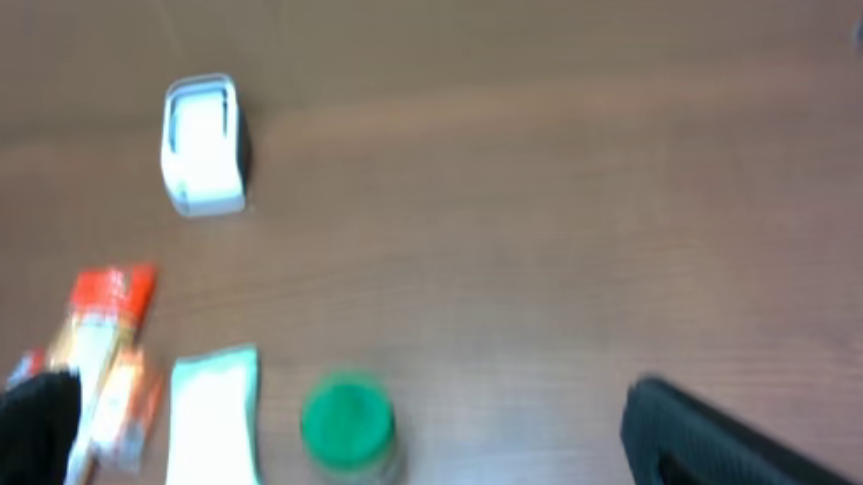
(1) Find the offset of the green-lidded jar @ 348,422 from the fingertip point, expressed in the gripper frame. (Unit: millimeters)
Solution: left by 5 mm, then down by 237 mm, then forward by 221 mm
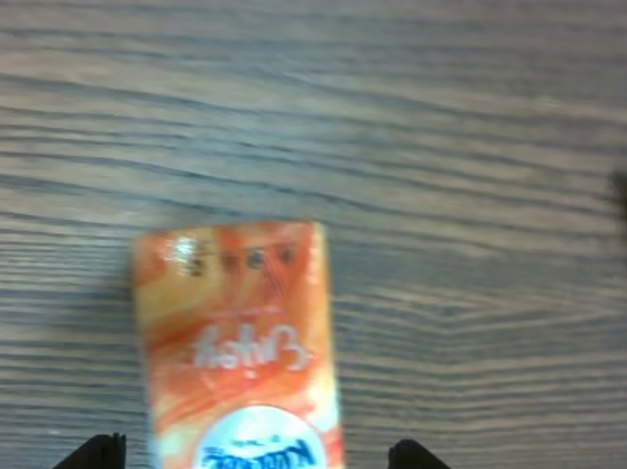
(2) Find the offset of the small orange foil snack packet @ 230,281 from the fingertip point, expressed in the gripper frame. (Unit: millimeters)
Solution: left by 8 mm, then up by 14 mm, then forward by 51 mm
